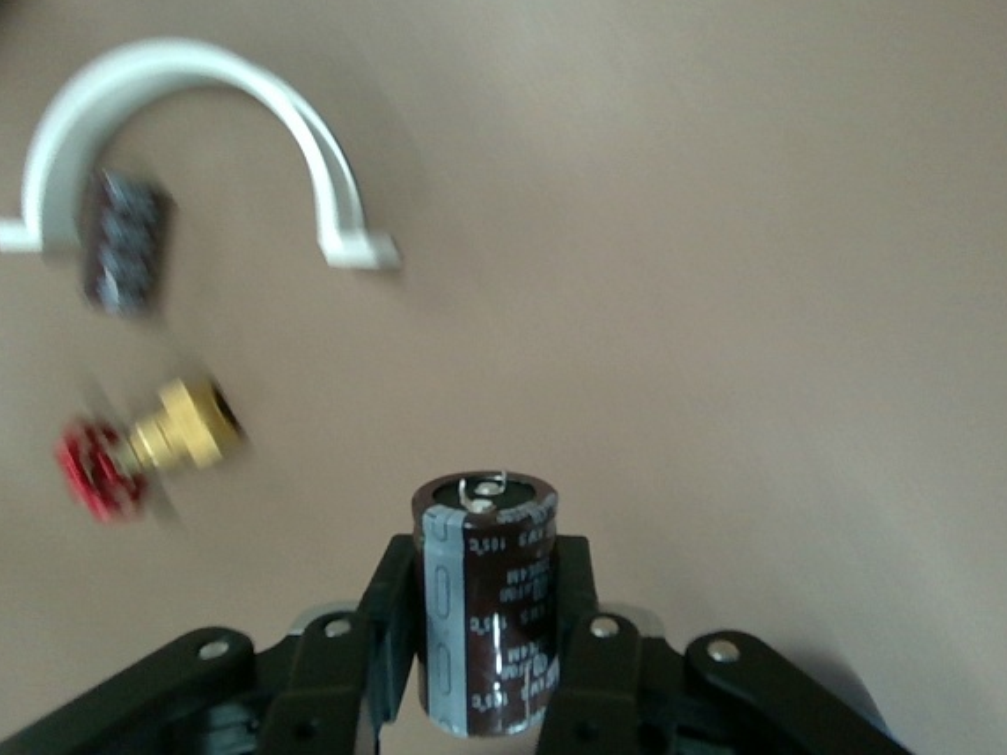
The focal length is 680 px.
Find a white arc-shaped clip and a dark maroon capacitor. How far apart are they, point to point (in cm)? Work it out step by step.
White arc-shaped clip: pixel (127, 78), depth ≈ 31.5 cm
Dark maroon capacitor: pixel (127, 210), depth ≈ 31.8 cm
Offset in the image plane ≈ 6.1 cm
Depth offset = 31.8 - 31.5 = 0.3 cm
Straight-line distance = √(offset in the image plane² + depth offset²) = √(6.1² + 0.3²) = 6.1 cm
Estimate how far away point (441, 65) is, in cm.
30.8
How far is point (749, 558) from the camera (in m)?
0.318
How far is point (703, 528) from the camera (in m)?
0.320
